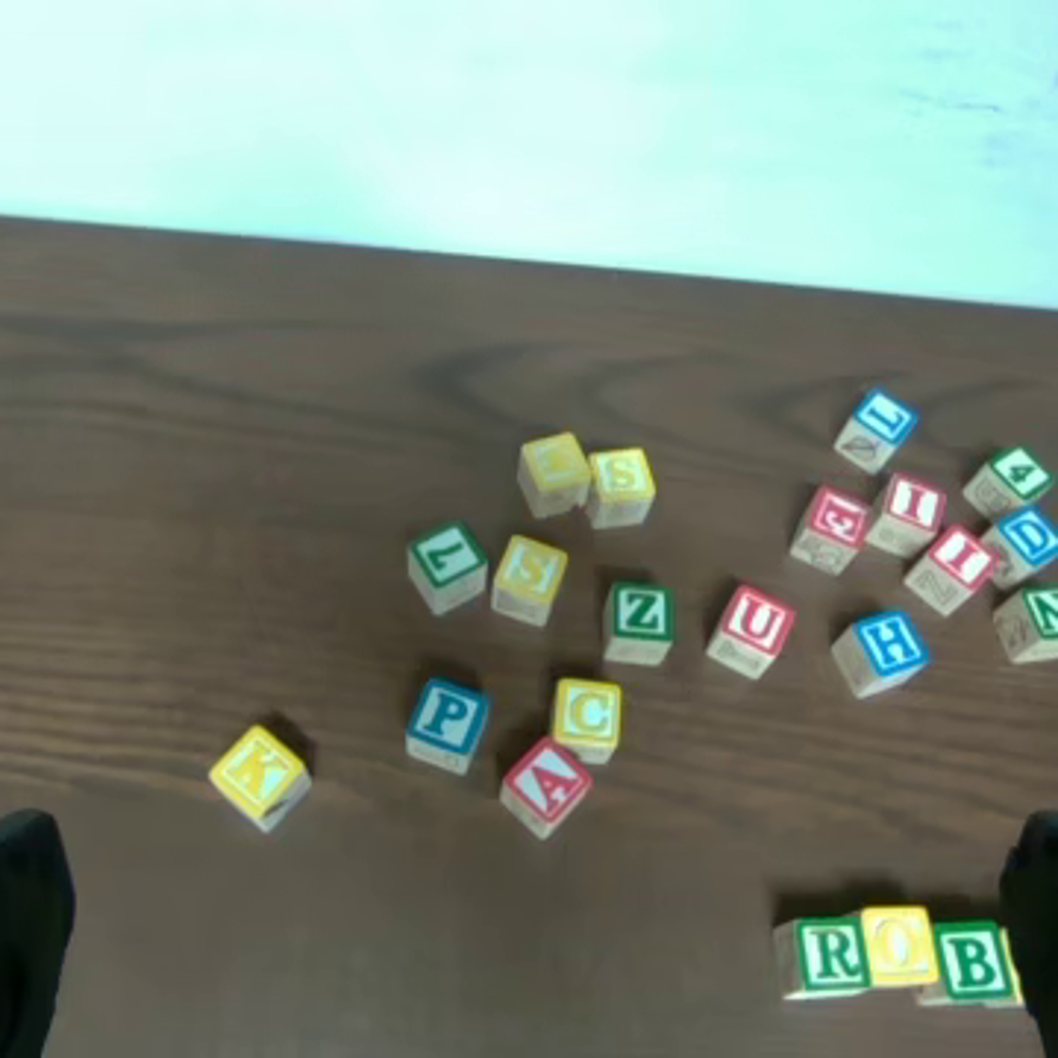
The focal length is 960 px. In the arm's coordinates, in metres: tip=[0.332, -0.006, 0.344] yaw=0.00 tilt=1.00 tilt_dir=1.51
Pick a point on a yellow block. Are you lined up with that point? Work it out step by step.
Yellow block: at (897, 938)
Where the gripper would land if it went straight down: (437, 1044)
Error right in the picture ~ 0.191 m
Error up in the picture ~ 0.040 m
Picture right, in the arm's axes = (cos(yaw), sin(yaw)) = (cos(0.00), sin(0.00)) = (1.000, 0.000)
Picture up, in the arm's axes = (-sin(yaw), cos(yaw)) = (0.000, 1.000)
Move = error right * picture right + error up * picture up = 0.191 * (1.000, 0.000) + 0.040 * (0.000, 1.000) = (0.191, 0.040) m
Target = tip + move = (0.332, -0.006) + (0.191, 0.040) = (0.523, 0.034) m
Length of the move = sqrt(0.191**2 + 0.040**2) = 0.195 m
Lined up (within 0.02 m)? 0.195 >= 0.02, so no
